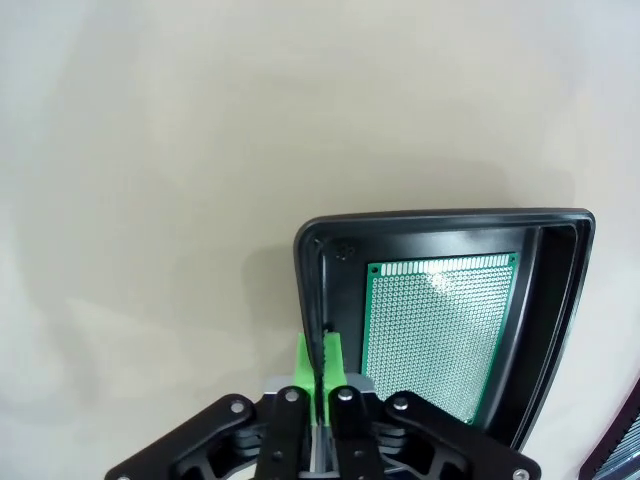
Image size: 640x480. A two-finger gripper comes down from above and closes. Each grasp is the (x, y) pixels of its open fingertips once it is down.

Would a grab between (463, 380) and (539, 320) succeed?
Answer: No

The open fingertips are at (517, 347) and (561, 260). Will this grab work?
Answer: No

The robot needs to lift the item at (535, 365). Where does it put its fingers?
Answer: [[462, 153], [502, 254]]

